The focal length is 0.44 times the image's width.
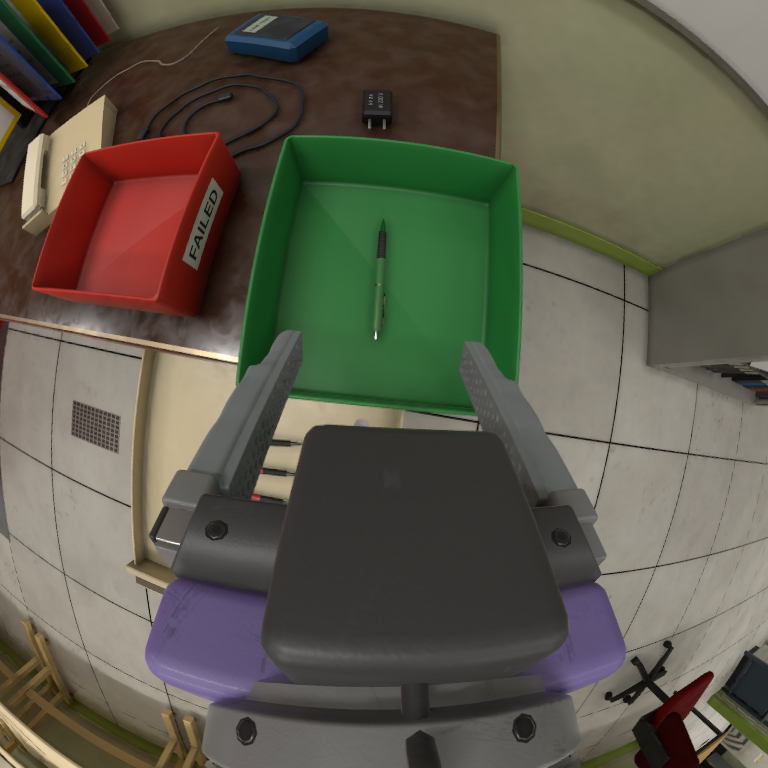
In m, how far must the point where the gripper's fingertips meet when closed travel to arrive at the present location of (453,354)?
0.21

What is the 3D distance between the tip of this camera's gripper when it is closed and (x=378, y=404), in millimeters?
109

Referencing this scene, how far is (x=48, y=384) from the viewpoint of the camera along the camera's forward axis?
1019 millimetres

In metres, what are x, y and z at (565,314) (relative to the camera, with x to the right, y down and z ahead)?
(0.684, -0.262, 1.141)

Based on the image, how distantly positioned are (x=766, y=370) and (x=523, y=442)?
1.63 m

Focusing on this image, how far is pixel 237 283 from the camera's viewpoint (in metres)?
0.35

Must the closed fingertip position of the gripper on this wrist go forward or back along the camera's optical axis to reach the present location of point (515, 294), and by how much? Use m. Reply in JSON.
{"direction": "forward", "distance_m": 0.120}

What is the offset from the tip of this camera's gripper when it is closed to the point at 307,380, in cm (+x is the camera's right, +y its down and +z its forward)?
(-8.0, 1.3, 18.6)

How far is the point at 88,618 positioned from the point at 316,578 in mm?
2222

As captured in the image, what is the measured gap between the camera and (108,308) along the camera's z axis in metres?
0.34

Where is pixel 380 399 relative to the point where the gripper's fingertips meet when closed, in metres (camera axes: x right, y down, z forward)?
(-0.003, 0.033, 0.187)

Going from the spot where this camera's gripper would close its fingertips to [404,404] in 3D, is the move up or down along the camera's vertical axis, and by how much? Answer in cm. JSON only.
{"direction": "down", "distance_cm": 3.4}

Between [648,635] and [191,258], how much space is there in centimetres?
253.9

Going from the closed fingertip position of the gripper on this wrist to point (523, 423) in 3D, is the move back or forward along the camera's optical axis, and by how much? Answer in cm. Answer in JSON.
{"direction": "back", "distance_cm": 6.1}

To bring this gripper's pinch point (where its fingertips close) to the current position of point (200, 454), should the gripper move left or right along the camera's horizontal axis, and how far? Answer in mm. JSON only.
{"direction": "left", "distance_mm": 50}

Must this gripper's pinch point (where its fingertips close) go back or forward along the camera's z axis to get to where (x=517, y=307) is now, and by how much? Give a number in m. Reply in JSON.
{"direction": "forward", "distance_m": 0.115}

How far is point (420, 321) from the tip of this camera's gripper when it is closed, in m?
0.20

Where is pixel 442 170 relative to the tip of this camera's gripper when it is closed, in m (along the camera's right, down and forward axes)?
(0.064, -0.214, 0.147)

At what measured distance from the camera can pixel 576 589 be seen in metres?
0.05

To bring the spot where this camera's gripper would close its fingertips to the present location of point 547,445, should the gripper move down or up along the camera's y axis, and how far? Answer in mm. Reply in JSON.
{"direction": "down", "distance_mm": 36}
